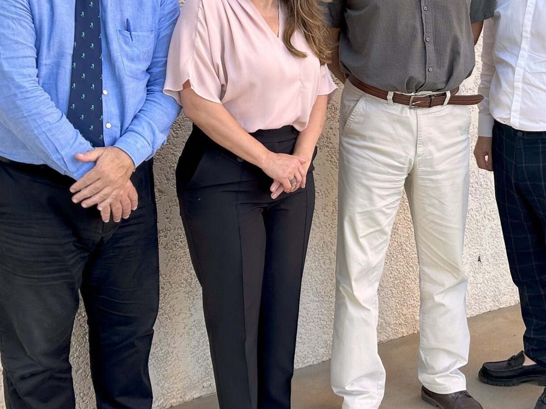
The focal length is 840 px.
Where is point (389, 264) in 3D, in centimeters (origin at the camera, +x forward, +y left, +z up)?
(325, -45, -23)

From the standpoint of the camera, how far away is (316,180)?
3.05 meters

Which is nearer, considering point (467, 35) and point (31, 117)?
point (31, 117)

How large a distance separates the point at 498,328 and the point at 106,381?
1.66m

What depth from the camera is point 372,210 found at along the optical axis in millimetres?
2520

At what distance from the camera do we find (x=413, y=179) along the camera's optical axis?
2557 millimetres

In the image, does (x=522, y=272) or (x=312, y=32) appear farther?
(x=522, y=272)

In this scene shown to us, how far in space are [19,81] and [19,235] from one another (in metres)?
0.39

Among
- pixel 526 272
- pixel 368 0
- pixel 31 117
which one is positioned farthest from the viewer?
pixel 526 272

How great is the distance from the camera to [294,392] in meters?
2.96

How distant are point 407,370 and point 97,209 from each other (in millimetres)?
1422

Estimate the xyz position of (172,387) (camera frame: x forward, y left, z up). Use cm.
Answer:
(289, 33, -60)

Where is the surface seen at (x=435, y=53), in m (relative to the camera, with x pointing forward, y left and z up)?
(2.40, -0.47, 0.44)

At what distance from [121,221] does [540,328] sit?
4.89ft

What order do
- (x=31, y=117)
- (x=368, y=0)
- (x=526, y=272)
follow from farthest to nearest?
(x=526, y=272) → (x=368, y=0) → (x=31, y=117)

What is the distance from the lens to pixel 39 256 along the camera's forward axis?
7.06 ft

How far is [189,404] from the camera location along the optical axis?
2.92m

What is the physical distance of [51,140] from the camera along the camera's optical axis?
2002mm

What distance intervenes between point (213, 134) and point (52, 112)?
1.35 ft

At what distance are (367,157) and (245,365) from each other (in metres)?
0.69

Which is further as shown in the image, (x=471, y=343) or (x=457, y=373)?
(x=471, y=343)

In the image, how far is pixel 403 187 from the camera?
8.52 feet

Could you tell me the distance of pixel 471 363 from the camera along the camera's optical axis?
3103 millimetres
